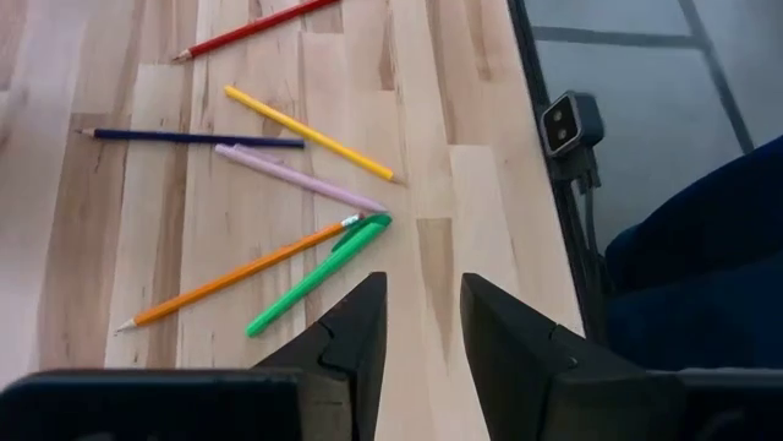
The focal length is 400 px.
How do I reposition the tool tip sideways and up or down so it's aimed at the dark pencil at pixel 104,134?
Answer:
Correction is 9.4 inches to the left and 0.6 inches up.
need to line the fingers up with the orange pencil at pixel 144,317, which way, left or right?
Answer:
It's left for the orange pencil at pixel 144,317.
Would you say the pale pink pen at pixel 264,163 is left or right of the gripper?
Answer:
Easy: left.
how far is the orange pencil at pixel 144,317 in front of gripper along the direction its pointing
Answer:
5.5 inches ahead.
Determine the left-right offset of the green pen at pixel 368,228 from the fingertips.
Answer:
1.2 inches to the left, roughly.
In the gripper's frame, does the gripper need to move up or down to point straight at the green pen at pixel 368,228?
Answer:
In the gripper's frame, pointing straight at the green pen at pixel 368,228 requires the gripper to move down.
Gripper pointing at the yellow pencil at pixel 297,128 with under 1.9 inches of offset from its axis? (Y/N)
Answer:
N
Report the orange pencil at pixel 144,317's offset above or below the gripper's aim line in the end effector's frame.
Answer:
I'd say 3.9 inches down.
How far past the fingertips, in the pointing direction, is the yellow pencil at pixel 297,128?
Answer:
9.9 inches in the pointing direction.
